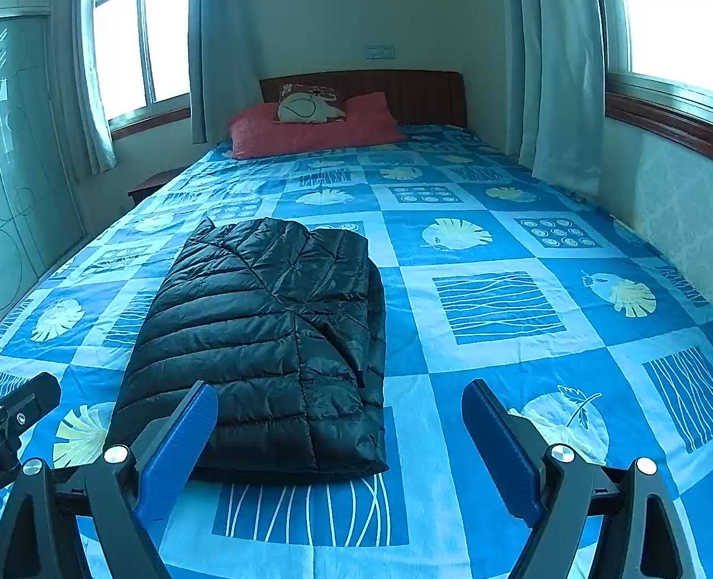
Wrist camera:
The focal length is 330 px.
checking depth order, the wooden headboard at (422, 92) or the blue patterned sheet at (503, 304) nearer the camera? Format: JSON
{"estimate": "blue patterned sheet"}
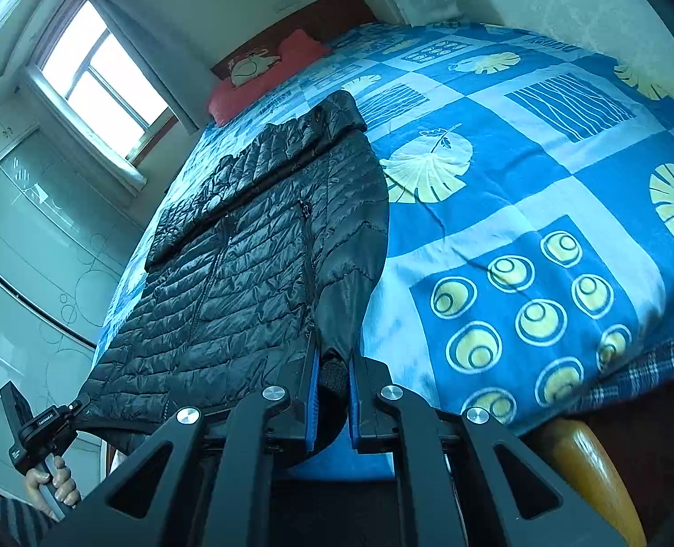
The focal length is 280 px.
checking depth order, the jacket at (253, 261) or the spot at pixel (334, 48) nearer the camera? Format: JSON
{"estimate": "jacket at (253, 261)"}
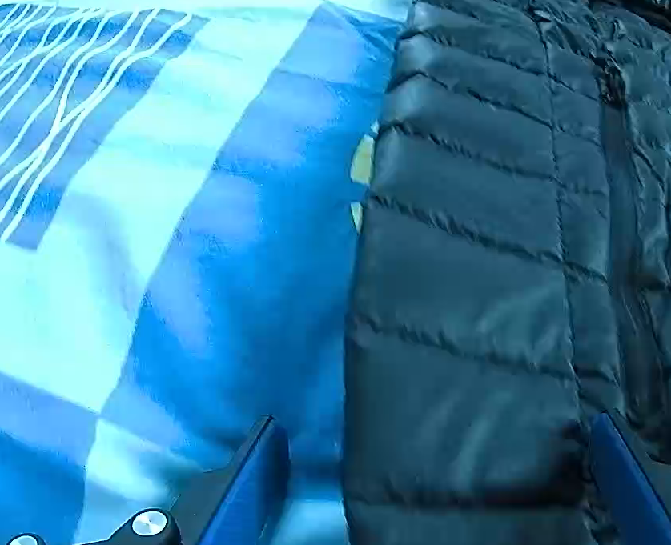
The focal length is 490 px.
checking depth order, the spot at pixel (404, 424) or the black quilted puffer jacket at (634, 256) nearer the camera? Format: JSON
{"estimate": "spot at pixel (404, 424)"}
